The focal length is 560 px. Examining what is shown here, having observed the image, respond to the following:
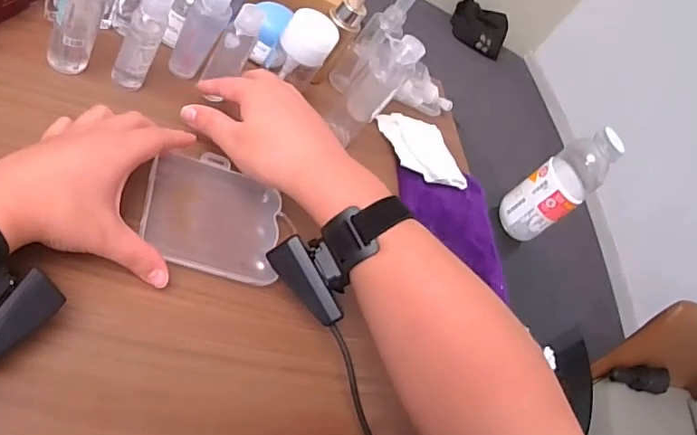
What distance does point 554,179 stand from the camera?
662mm

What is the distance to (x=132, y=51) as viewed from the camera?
16.55 inches

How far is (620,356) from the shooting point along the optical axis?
3.927 feet

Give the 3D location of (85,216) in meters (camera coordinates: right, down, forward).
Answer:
(-0.156, 0.000, 0.309)

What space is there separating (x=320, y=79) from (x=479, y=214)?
9.57 inches

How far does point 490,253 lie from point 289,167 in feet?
1.04

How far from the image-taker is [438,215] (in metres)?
0.60

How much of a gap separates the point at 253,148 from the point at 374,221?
11.0cm

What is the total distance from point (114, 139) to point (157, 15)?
130 mm

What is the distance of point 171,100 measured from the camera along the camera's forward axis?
48.2 centimetres

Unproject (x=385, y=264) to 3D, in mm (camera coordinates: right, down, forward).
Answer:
(25, 31, 366)

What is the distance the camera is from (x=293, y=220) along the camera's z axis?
45.5cm

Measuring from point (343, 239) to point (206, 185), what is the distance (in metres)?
0.14

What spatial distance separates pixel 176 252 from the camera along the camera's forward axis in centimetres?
40.5

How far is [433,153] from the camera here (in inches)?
25.21

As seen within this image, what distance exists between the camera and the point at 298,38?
0.49 m

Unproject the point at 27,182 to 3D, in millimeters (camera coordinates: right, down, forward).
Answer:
(-180, -20, 279)
